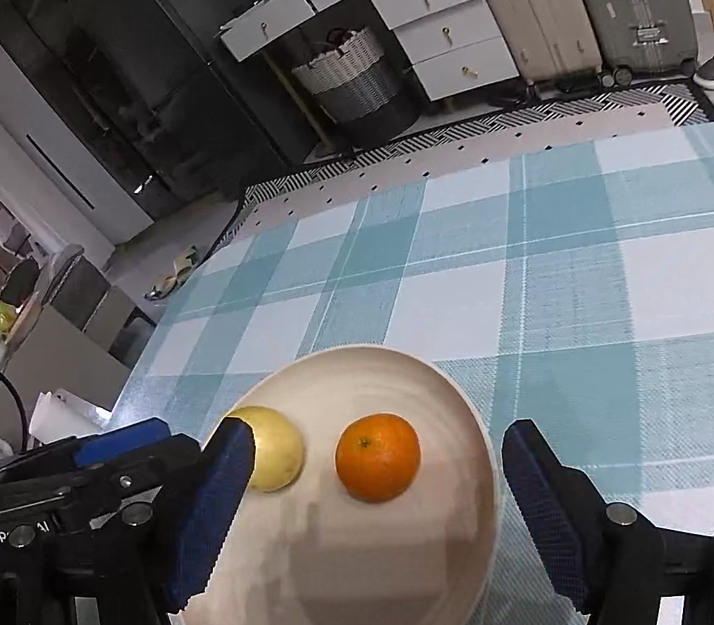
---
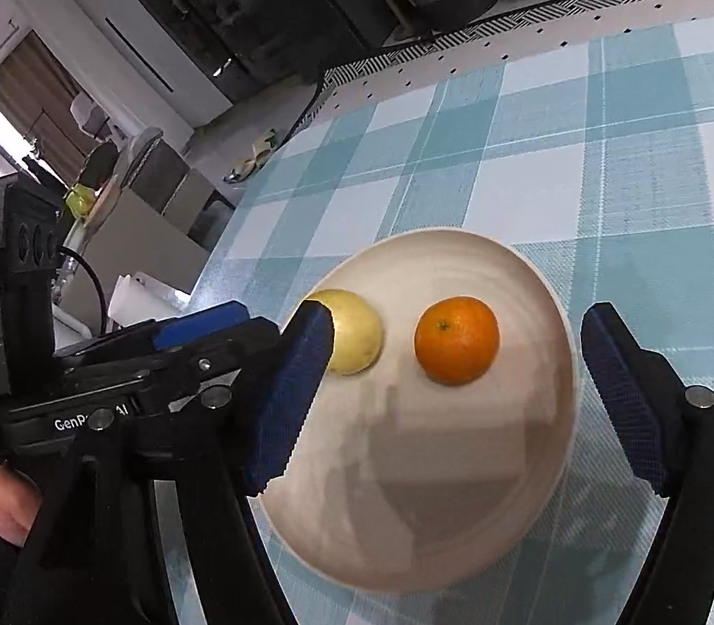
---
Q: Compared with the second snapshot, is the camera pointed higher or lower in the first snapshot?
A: Higher
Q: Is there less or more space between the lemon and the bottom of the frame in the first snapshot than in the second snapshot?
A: Less
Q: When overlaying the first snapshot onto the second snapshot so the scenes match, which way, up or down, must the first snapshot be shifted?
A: Up
